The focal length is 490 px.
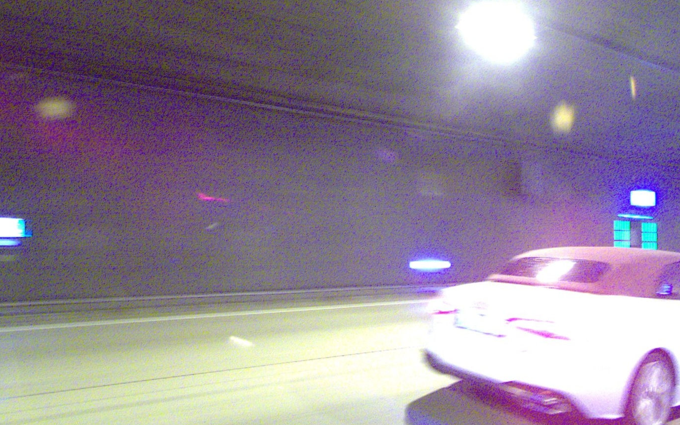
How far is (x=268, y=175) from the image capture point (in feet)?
36.7

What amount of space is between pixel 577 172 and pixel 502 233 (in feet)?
14.0

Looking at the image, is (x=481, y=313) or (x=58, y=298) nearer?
(x=481, y=313)

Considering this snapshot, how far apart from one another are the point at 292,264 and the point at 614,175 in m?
13.5

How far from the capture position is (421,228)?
1344cm

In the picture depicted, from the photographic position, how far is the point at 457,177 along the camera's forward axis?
1433 centimetres

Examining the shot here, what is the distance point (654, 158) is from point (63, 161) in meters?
20.5

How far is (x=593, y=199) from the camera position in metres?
17.7

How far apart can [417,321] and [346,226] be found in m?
9.14

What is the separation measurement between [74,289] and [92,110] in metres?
3.28

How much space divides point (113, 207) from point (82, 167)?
0.87 metres

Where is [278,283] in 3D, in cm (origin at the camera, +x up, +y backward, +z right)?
(-158, -1111, -143)

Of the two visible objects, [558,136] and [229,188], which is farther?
[558,136]

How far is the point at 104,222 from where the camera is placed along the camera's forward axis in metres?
9.27

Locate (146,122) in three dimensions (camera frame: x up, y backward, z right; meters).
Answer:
(1.73, -9.81, -3.91)

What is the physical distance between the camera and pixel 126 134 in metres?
9.57

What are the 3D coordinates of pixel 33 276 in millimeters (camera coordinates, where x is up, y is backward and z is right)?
(-1116, -8623, -5529)

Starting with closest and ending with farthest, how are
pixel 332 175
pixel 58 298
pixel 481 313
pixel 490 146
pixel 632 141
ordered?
pixel 481 313 < pixel 58 298 < pixel 332 175 < pixel 490 146 < pixel 632 141

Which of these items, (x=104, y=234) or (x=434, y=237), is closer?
(x=104, y=234)

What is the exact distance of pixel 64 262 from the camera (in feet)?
29.2

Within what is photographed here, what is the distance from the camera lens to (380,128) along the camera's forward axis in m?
12.9

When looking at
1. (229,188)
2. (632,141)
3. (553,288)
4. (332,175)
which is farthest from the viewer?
(632,141)

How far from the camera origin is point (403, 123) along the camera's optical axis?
43.8ft
